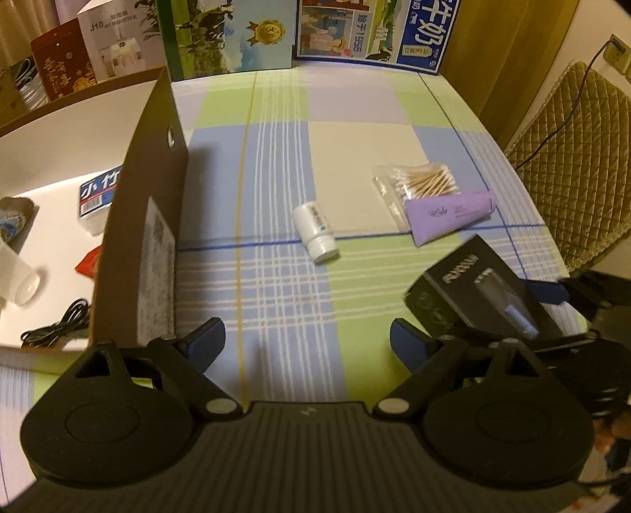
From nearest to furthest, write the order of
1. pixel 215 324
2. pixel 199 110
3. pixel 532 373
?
pixel 532 373
pixel 215 324
pixel 199 110

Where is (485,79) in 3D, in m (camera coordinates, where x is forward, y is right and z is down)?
(0.577, 0.468, -0.449)

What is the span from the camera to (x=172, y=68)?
0.370 meters

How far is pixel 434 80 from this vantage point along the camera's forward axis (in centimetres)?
45.3

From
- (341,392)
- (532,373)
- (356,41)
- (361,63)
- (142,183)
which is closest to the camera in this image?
(532,373)

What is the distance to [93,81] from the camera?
0.346 metres

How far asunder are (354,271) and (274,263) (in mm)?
69

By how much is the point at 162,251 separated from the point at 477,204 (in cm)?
29.7

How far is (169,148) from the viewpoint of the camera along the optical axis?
0.756 feet

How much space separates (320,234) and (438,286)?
4.05 inches

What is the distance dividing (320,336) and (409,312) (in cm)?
7.9

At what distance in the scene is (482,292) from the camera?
19.1cm

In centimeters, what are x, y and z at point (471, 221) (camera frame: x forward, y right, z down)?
(27.3, 17.0, -2.9)

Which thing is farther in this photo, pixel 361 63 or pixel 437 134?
pixel 361 63

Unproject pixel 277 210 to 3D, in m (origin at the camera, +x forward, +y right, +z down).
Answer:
(0.278, -0.030, -0.037)

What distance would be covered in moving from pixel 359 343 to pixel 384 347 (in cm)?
2.1

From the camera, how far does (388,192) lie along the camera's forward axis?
284mm

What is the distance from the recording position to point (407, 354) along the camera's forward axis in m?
0.116

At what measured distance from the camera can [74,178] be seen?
27.9cm

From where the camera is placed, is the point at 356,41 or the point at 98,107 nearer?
the point at 98,107

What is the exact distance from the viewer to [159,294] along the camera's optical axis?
0.181 metres

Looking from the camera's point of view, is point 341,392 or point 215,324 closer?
point 215,324

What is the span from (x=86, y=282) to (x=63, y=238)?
75 mm
